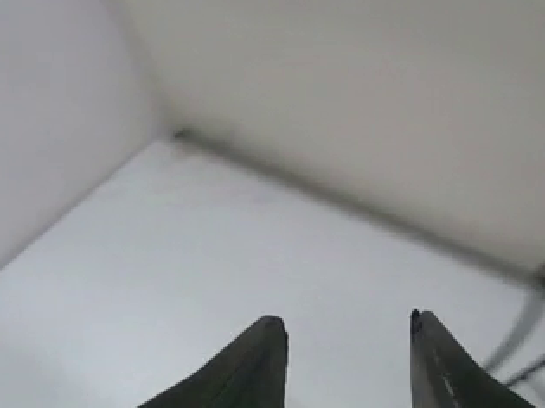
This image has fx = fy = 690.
The camera's distance to the surface at (322,253) comes out to 72.8 cm.
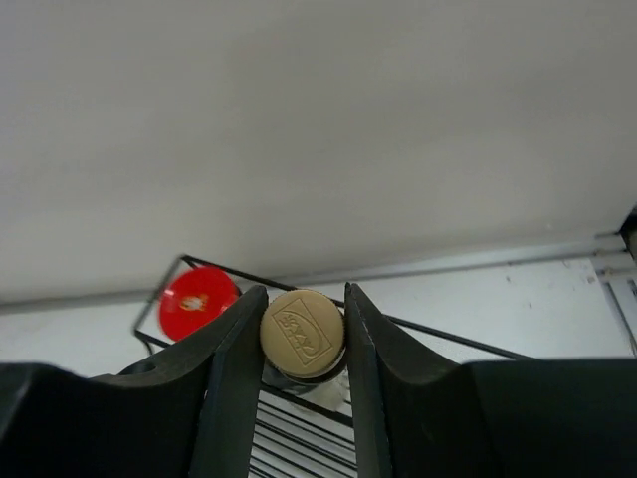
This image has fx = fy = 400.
The camera's distance to the surface at (301,76) comes out to 34.7 cm.
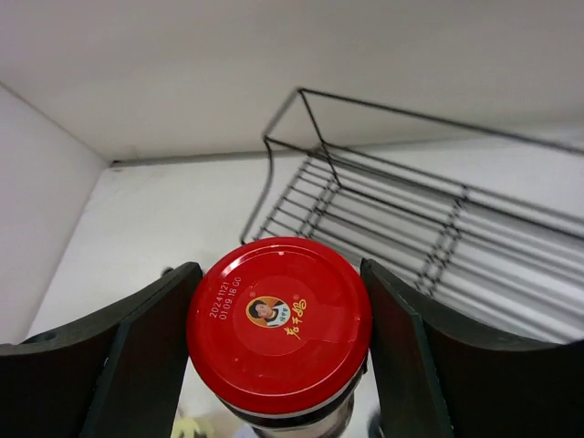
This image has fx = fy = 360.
The camera's distance to the surface at (154,109) comes out to 69.7 cm.
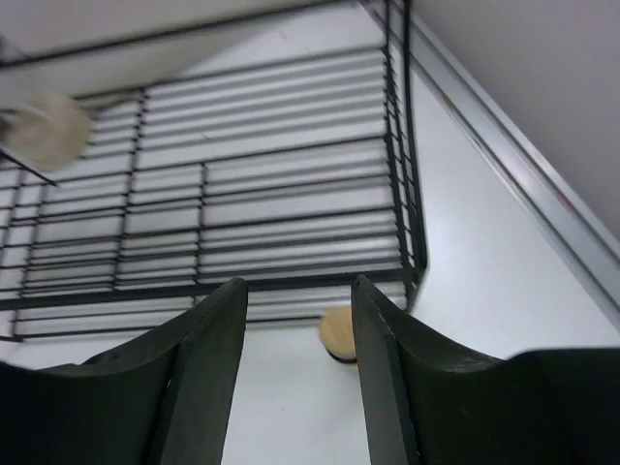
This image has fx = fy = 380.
The camera's distance to the surface at (124,234) comes out to 44.6 cm.
